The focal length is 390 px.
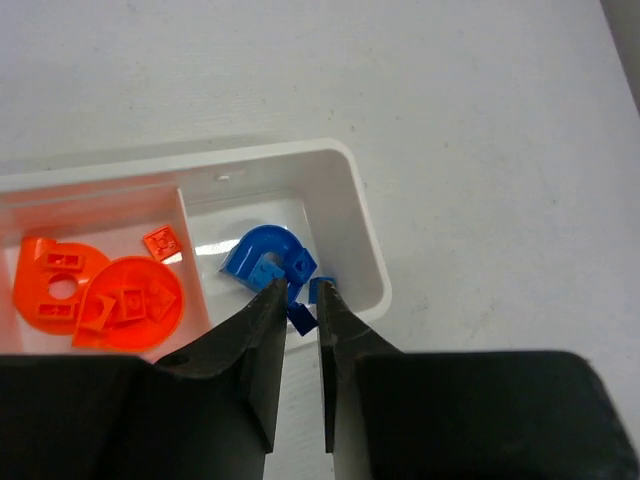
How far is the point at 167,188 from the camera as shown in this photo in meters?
0.192

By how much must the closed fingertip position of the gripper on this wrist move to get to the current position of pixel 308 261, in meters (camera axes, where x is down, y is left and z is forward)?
(-0.007, 0.003, 0.090)

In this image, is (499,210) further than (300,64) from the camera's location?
Yes

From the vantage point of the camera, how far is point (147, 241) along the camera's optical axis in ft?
0.712

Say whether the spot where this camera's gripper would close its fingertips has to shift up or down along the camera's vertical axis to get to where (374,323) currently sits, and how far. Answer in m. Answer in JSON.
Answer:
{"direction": "down", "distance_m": 0.037}

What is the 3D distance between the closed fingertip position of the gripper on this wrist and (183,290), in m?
0.086

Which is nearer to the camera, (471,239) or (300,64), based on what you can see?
(300,64)

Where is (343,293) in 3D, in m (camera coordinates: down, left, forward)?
(0.029, -0.013, 0.237)

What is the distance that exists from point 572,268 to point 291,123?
27.8 cm

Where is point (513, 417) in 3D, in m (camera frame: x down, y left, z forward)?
(0.014, -0.015, 0.031)

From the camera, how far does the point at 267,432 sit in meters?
0.093

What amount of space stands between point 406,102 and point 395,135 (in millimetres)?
33

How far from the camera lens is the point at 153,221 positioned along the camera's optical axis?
22.1cm

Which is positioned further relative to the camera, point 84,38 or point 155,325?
point 84,38

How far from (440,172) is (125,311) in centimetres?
24.4

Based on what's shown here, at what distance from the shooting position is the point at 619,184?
0.395 meters

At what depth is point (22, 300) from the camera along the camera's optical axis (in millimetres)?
187

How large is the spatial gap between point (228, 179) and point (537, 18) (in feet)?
1.260

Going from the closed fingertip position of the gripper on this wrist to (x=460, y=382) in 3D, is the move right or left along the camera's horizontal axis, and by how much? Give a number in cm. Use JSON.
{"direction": "right", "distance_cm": 1.7}

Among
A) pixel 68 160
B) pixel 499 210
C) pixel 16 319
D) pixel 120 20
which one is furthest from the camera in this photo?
pixel 499 210

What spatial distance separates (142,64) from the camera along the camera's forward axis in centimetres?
24.2

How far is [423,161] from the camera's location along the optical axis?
30.8 centimetres

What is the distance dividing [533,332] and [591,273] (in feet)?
0.312

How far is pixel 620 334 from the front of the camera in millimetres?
354

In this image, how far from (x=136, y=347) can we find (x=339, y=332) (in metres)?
0.142

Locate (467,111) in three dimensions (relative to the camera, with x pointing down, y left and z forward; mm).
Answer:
(-116, -125, 335)

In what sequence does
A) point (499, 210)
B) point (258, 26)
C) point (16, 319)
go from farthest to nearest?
point (499, 210)
point (258, 26)
point (16, 319)
